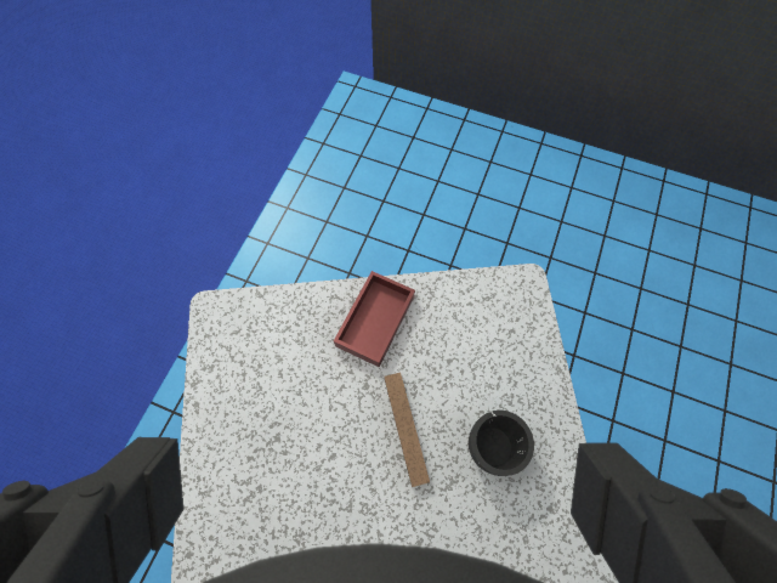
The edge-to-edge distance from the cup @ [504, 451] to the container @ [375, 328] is 4 in.
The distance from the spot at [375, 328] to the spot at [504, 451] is 7 in.
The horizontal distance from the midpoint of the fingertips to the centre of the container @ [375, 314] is 6 in.
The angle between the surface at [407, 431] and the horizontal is 0 deg.
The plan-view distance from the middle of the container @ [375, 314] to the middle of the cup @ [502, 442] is 6 in.
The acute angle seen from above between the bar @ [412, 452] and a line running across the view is 76 deg.
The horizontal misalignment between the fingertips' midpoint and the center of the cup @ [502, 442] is 4 in.
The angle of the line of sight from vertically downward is 23 deg.
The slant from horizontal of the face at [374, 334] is 0 deg.
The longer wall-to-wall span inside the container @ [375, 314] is 3 in.
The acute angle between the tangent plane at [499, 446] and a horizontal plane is 0 deg.
